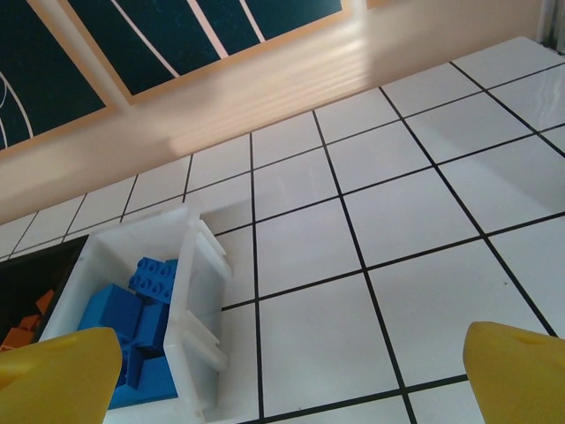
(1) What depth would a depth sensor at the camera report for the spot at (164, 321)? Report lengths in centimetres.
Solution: 29.6 cm
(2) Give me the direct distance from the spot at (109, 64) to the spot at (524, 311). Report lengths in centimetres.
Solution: 52.8 cm
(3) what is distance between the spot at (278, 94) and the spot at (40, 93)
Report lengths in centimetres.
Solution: 33.2 cm
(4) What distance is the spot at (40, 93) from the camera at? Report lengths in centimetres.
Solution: 47.8 cm
